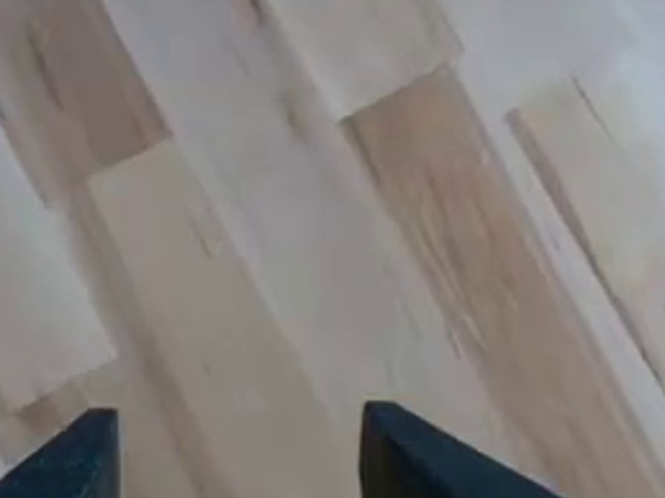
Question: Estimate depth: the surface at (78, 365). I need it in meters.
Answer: About 0.23 m.

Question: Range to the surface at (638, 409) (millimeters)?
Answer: About 257 mm.

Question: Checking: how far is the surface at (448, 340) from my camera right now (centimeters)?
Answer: About 25 cm.

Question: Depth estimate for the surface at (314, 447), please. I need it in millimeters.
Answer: About 238 mm.

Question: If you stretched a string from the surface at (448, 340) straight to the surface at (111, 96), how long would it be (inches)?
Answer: About 5 in.

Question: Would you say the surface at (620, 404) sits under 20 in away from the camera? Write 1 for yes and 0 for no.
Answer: 1

